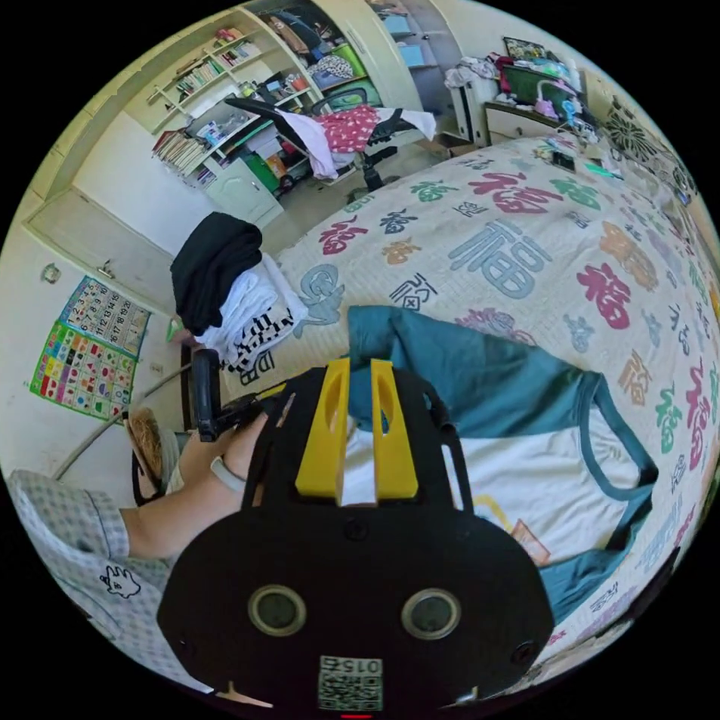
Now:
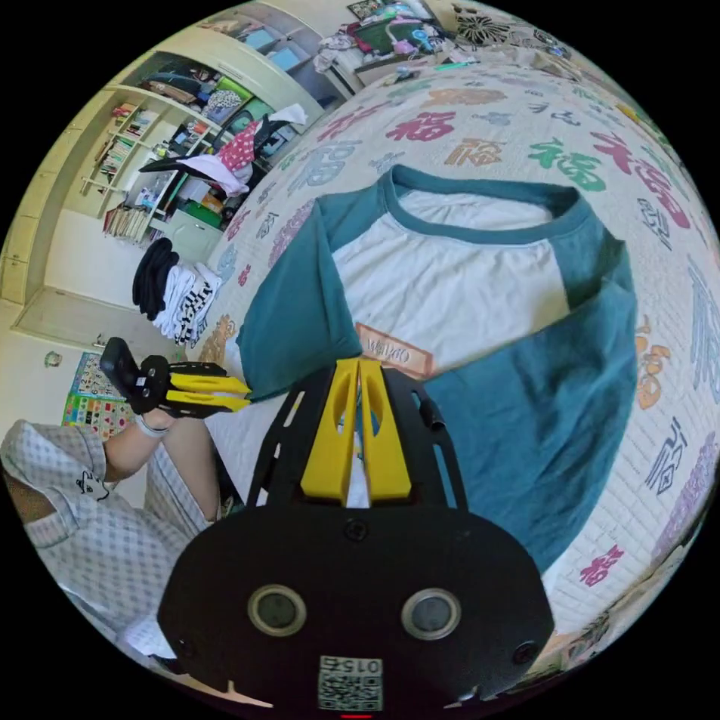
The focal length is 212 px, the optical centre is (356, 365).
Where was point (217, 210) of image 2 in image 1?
[278, 175]
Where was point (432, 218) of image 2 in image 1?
[593, 450]
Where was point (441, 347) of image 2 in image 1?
[553, 549]
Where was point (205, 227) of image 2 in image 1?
[260, 188]
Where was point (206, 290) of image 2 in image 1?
[286, 320]
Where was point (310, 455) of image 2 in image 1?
on the gripper
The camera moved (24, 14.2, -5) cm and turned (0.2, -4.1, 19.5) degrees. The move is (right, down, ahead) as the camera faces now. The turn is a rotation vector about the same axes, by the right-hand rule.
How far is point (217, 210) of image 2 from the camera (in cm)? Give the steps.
Match in image 1: (278, 175)
Lens distortion: too large to triangulate
Depth ≈ 144.7 cm
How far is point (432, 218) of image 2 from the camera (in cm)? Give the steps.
Match in image 1: (593, 450)
Lens distortion: too large to triangulate
Depth ≈ 16.9 cm
